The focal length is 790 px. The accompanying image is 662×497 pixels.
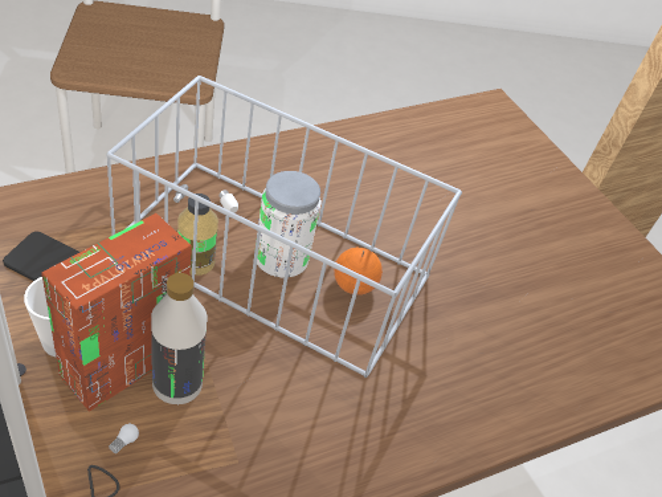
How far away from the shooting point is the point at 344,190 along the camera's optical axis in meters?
1.305

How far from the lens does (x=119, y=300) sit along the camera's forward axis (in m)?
0.849

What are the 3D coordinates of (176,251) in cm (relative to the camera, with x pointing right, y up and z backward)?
(-17.5, -0.3, -87.9)

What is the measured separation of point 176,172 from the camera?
4.035 ft

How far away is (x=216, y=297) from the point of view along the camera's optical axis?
1097mm

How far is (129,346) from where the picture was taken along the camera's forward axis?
0.922 m

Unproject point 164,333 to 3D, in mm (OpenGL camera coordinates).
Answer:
(-188, -96, -874)

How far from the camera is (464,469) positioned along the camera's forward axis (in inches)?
38.66

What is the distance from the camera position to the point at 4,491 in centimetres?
71.7

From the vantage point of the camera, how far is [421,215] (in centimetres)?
129.3

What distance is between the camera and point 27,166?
97.49 inches
